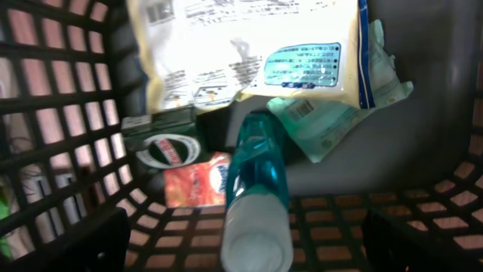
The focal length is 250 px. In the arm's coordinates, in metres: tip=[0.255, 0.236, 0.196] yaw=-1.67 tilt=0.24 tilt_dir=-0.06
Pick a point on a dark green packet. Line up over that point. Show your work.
Dark green packet: pixel (161, 135)
Where the gripper would land: (242, 189)
Offset right in the image ≈ -0.068 m
Offset up in the image ≈ 0.010 m
Image right, in the arm's axes = (cos(yaw), sin(yaw)) = (cos(-1.67), sin(-1.67)) = (-0.099, -0.995)
Image up, in the arm's axes = (-sin(yaw), cos(yaw)) = (0.995, -0.099)
Move = offset right × image right + offset up × image up = -0.068 × (-0.099, -0.995) + 0.010 × (0.995, -0.099) = (0.017, 0.067) m
Target = tip + move = (0.255, 0.236) + (0.017, 0.067) = (0.272, 0.303) m
Length of the move = √(0.017² + 0.067²) = 0.069 m
Already lined up (within 0.02 m)? 0.069 ≥ 0.02, so no
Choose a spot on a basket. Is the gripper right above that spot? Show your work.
Basket: pixel (74, 181)
Where the gripper would land: (242, 189)
Offset right in the image ≈ -0.136 m
Offset up in the image ≈ -0.025 m, after correcting for the viewing angle (in raw pixels, the point is above the landing spot)
Image right, in the arm's axes = (cos(yaw), sin(yaw)) = (cos(-1.67), sin(-1.67)) = (-0.099, -0.995)
Image up, in the arm's axes = (-sin(yaw), cos(yaw)) = (0.995, -0.099)
Move = offset right × image right + offset up × image up = -0.136 × (-0.099, -0.995) + (-0.025) × (0.995, -0.099) = (-0.011, 0.138) m
Target = tip + move = (0.255, 0.236) + (-0.011, 0.138) = (0.244, 0.374) m
Length of the move = √((-0.011)² + 0.138²) = 0.138 m
Lined up (within 0.02 m)? 0.138 ≥ 0.02, so no
